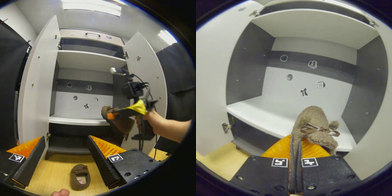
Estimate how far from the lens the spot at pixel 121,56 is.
Somewhere near 66.0 centimetres.

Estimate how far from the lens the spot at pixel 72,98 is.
Somewhere near 75.6 centimetres.

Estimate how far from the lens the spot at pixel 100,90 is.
Somewhere near 82.0 centimetres.

